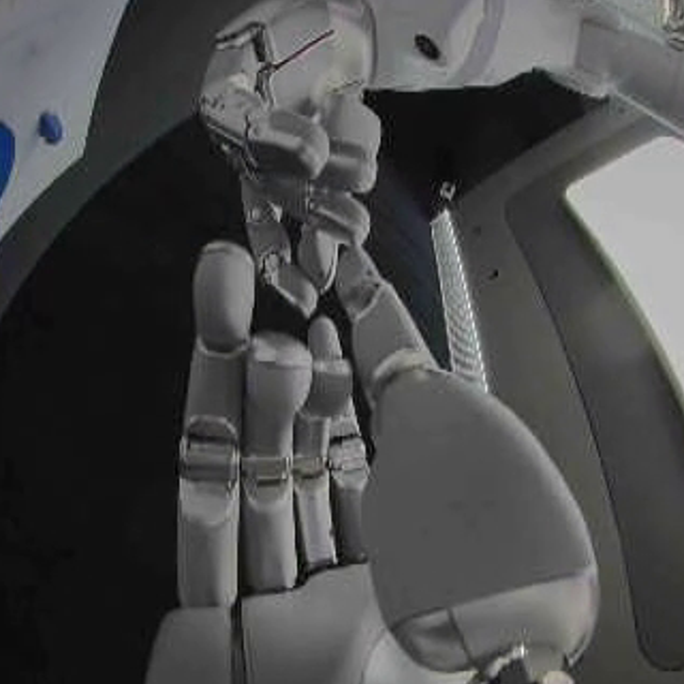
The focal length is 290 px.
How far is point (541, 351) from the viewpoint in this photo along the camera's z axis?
128.8 cm

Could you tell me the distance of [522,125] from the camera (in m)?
1.935

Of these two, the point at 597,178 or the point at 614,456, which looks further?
the point at 597,178

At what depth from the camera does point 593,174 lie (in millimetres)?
1359

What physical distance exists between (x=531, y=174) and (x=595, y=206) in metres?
0.661

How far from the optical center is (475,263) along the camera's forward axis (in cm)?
193.3

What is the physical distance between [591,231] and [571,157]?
74.9cm

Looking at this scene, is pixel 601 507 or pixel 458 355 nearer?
pixel 601 507

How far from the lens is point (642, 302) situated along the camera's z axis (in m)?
0.892

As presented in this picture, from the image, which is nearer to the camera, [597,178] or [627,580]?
[627,580]

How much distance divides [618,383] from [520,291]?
764 mm

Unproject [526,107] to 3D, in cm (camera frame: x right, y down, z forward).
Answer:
(147.6, -168.1, 185.7)

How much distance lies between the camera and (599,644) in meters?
0.549

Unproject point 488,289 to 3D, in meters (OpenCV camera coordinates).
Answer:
(0.967, -0.305, 1.752)

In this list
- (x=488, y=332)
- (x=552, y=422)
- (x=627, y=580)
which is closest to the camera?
(x=627, y=580)

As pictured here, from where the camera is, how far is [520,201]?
1797 mm

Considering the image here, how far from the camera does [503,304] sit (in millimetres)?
1608

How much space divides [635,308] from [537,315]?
0.556 meters

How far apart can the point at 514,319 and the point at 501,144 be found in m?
1.461

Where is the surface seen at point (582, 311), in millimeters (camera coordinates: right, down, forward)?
(1245, -177, 1166)

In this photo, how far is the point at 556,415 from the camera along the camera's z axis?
1.105 metres

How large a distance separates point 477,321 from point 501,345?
0.243 metres

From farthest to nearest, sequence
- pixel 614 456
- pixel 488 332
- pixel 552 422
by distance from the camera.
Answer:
1. pixel 488 332
2. pixel 552 422
3. pixel 614 456
